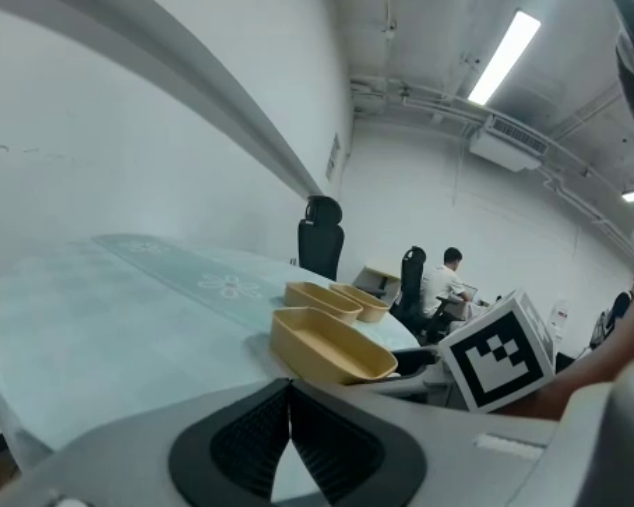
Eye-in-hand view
Q1. If I'm looking through this camera, how far away is the surface at (x=430, y=238)?
[A] 3129 mm [B] 6876 mm [C] 15113 mm [D] 33215 mm
A1. A

Q2. What is the depth value of the surface at (x=180, y=208)?
[A] 210 mm [B] 863 mm [C] 426 mm [D] 1750 mm
A2. B

Q3. Camera distance of the surface at (x=254, y=277)?
[A] 605 mm [B] 1108 mm [C] 2030 mm [D] 3717 mm
A3. A

Q4. What distance separates the surface at (x=264, y=313) from the camera?
[A] 378 mm [B] 199 mm [C] 720 mm [D] 1370 mm
A4. A

Q5. From the surface at (x=180, y=208), how far is the surface at (x=264, y=313)?
[A] 794 mm [B] 3311 mm [C] 1621 mm
A5. A

Q6. Find the real distance, not the image one, between the surface at (x=430, y=238) and the surface at (x=461, y=277).
[A] 219 mm [B] 782 mm [C] 414 mm
A6. B

